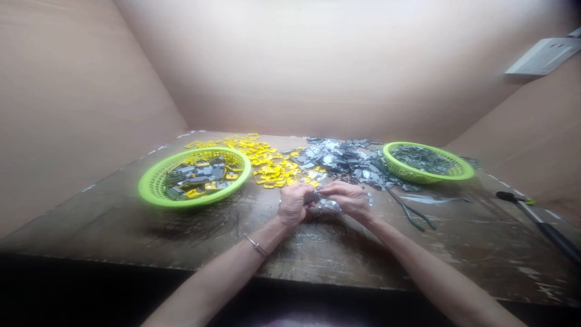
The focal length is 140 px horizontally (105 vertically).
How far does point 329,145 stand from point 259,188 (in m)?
0.309

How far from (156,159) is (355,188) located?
2.123 ft

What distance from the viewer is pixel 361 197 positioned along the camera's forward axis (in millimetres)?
257

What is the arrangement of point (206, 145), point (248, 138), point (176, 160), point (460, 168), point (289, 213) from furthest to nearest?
point (248, 138)
point (206, 145)
point (460, 168)
point (176, 160)
point (289, 213)

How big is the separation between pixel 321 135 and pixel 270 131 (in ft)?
0.772

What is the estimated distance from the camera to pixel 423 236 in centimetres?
29.9

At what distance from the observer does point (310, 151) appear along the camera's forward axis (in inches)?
19.90

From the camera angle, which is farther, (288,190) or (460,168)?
(460,168)

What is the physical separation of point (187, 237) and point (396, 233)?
0.384m

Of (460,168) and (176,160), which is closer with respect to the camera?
(176,160)

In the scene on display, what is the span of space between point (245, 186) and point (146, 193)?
19.4 centimetres

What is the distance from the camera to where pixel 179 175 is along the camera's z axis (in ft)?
1.114

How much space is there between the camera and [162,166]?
1.147ft

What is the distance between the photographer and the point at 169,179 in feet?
1.115

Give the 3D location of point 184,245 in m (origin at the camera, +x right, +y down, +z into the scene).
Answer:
(-0.204, 0.206, 0.265)

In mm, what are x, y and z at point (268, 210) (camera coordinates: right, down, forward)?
(-59, 150, 338)

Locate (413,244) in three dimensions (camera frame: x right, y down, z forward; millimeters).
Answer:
(190, 174, 227)

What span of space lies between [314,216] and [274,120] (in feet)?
1.710

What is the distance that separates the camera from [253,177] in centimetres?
42.4

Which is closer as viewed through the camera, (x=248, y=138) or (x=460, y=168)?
(x=460, y=168)

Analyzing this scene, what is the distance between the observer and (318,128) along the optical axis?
2.086 ft

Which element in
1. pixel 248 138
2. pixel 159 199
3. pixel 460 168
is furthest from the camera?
pixel 248 138

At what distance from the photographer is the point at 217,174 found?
1.163 feet
